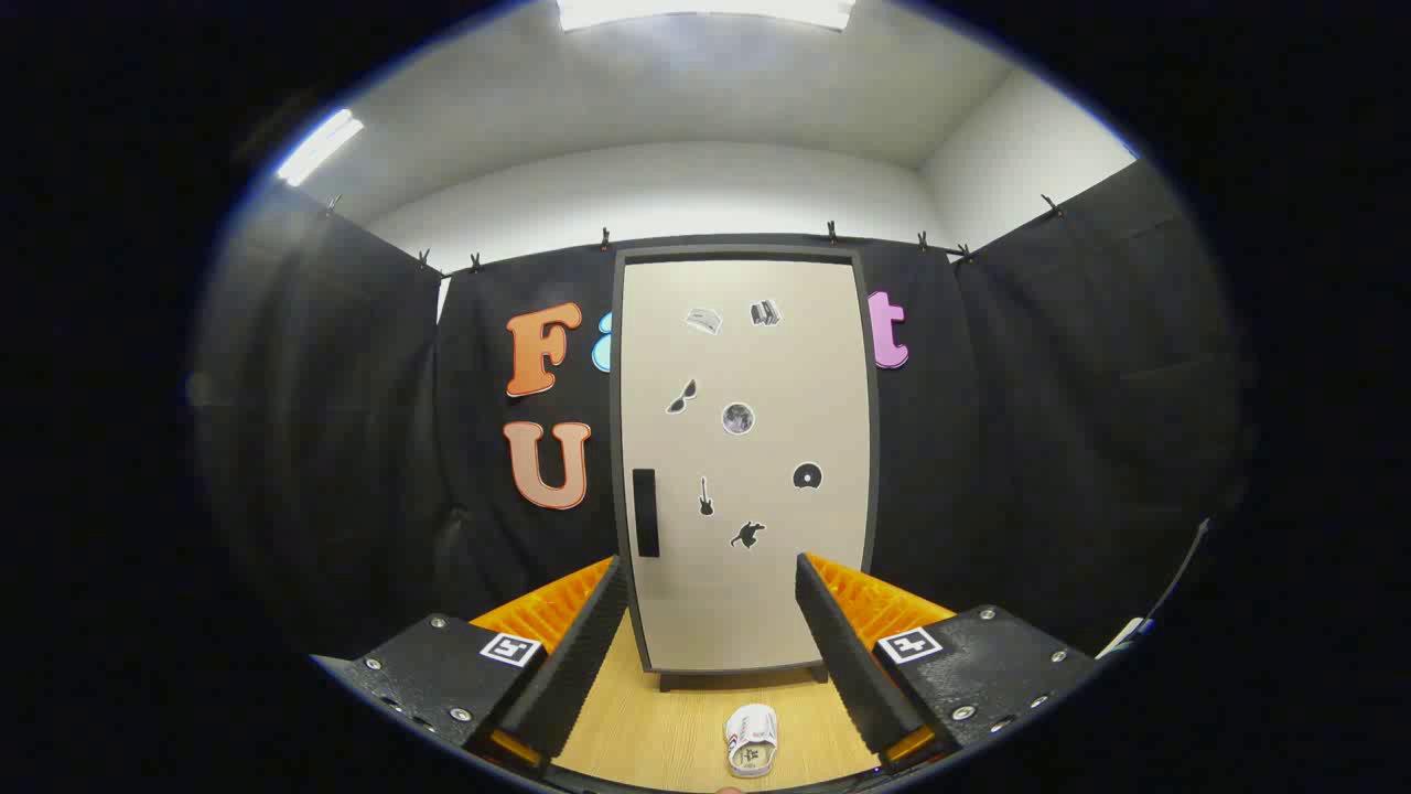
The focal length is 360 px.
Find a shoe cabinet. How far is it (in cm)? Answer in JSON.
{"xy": [745, 462], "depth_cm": 46.4}
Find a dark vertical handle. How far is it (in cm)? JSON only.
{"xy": [646, 512], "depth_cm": 45.7}
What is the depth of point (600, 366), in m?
0.980
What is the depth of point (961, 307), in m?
1.040
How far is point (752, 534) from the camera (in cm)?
46.5
